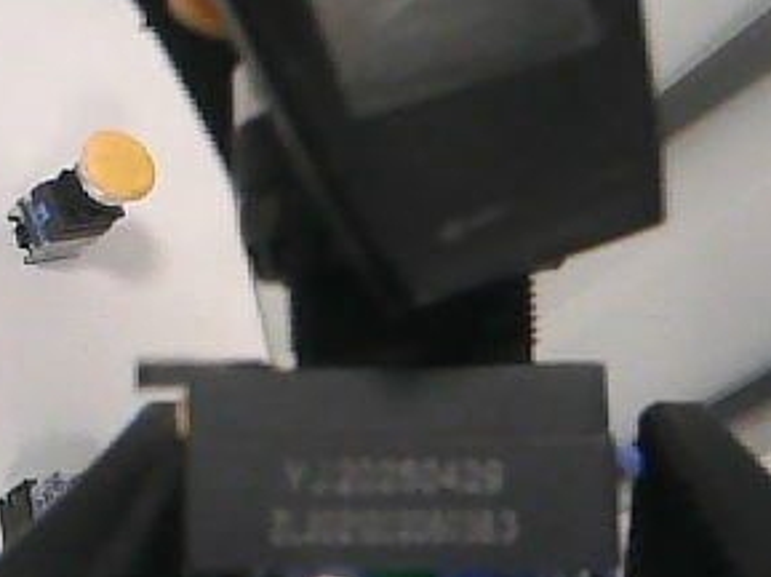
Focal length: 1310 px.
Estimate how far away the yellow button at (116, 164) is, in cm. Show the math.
Physical size ≈ 3.7 cm
Edge pixels: (90, 138), (145, 193)
Size in pixels = sqrt((145 - 90)^2 + (193 - 138)^2) = 78 px
Depth = focal length * physical size / size in pixels = 1310 * 3.7 / 78 = 62.1 cm
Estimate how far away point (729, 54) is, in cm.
53.4
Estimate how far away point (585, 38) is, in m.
0.09
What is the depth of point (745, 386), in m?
0.52
